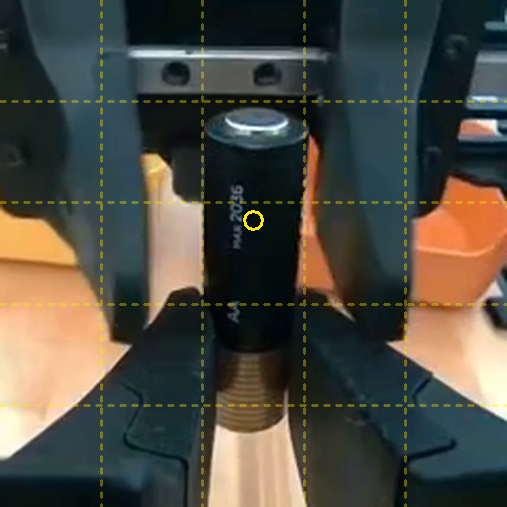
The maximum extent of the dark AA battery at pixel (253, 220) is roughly 5 centimeters.
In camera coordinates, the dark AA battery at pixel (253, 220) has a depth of 9 centimeters.
